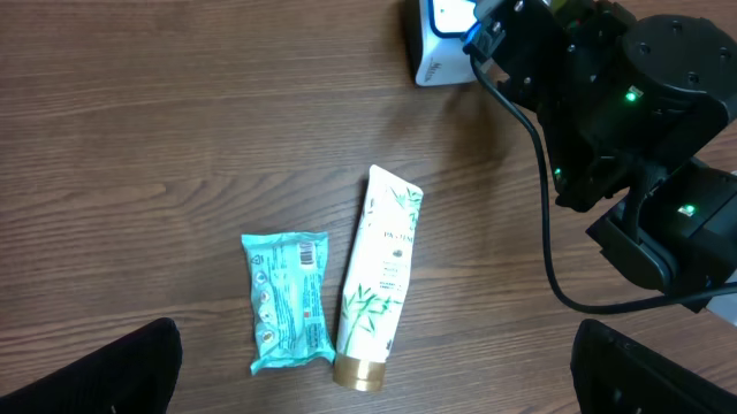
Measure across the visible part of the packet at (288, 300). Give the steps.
Physical size ≈ 12.6 cm
Edges: (284, 233), (292, 365)
Size in the image = √((292 - 284)² + (365 - 233)²) = 132 px
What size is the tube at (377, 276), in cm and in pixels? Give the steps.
Physical size ≈ 20.3 cm
Edges: (353, 387), (400, 178)
Size in the image = √((400 - 353)² + (387 - 178)²) = 214 px
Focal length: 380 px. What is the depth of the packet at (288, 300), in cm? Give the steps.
Distance from the camera = focal length · physical size / size in the image = 380 · 12.6 / 132 = 36.3 cm
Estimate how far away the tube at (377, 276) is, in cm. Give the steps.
Distance from the camera = focal length · physical size / size in the image = 380 · 20.3 / 214 = 36.0 cm
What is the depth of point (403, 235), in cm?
37.7
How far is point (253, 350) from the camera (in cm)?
36.3
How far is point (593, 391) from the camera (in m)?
0.076
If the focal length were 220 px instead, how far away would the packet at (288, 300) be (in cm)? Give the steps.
Distance from the camera = focal length · physical size / size in the image = 220 · 12.6 / 132 = 21.0 cm
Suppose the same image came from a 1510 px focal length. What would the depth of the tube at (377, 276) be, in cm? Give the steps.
Distance from the camera = focal length · physical size / size in the image = 1510 · 20.3 / 214 = 143.2 cm
